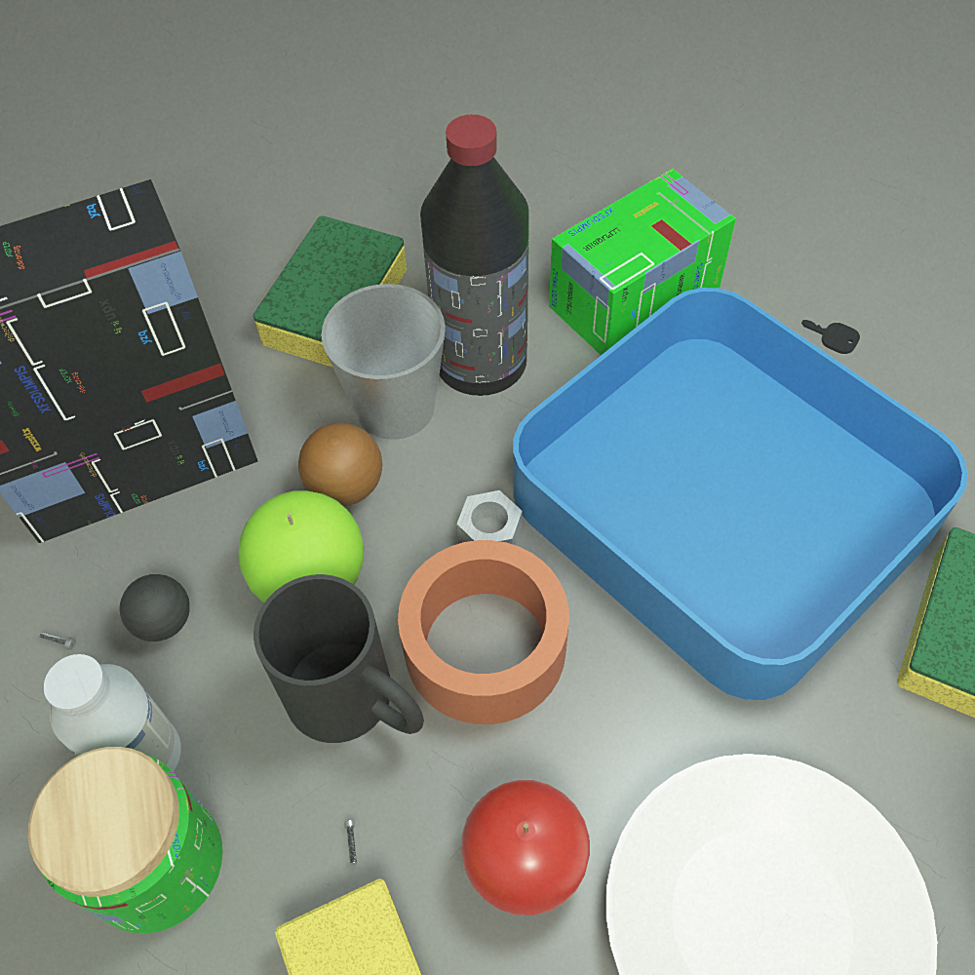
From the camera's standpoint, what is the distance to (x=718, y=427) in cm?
77.0

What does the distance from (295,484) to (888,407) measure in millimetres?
408

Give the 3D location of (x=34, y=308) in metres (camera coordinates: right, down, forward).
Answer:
(-0.243, -0.096, 0.577)

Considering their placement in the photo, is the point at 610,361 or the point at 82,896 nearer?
the point at 82,896

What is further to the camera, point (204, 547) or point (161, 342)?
point (204, 547)

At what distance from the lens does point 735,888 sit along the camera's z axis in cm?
60.1

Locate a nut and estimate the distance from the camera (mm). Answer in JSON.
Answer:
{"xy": [487, 509], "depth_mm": 729}

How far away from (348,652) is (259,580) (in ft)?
0.25

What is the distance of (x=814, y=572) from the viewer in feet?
2.32

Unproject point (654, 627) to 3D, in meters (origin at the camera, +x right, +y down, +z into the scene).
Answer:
(0.106, 0.089, 0.682)

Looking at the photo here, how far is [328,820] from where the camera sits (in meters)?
0.63

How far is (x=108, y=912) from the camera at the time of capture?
0.54 m

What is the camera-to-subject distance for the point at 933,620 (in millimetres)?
655

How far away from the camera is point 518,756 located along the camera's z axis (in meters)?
0.65

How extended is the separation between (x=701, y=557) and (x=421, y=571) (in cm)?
19.0

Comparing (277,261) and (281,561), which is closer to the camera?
(281,561)

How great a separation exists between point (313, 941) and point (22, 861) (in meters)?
0.19

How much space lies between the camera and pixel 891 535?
72.0cm
